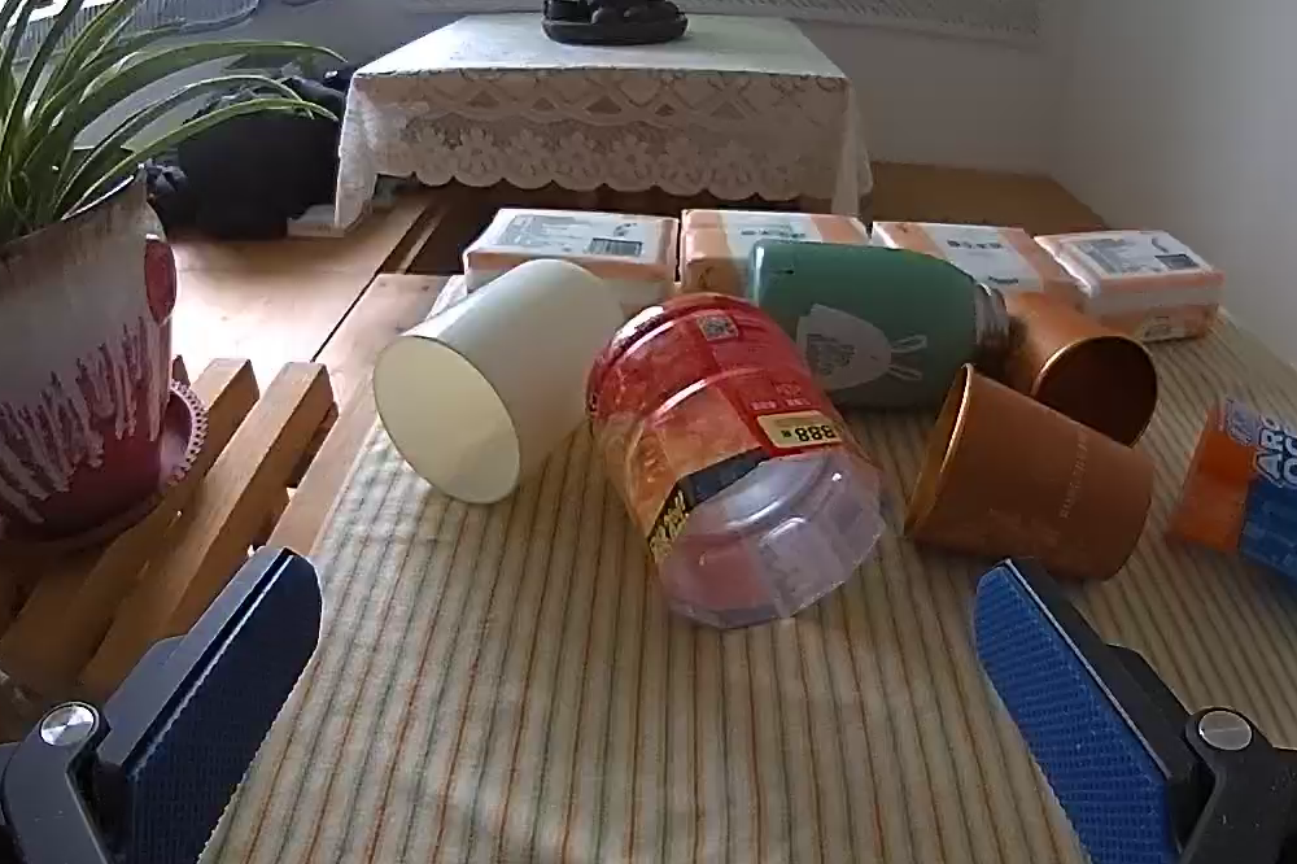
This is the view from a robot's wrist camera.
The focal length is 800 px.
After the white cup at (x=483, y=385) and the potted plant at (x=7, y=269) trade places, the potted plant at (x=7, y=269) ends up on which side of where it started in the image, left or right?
right
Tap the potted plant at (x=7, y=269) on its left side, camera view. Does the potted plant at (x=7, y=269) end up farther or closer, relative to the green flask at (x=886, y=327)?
closer
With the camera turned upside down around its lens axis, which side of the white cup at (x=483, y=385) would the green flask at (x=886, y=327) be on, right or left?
left
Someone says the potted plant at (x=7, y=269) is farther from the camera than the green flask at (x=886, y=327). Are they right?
no
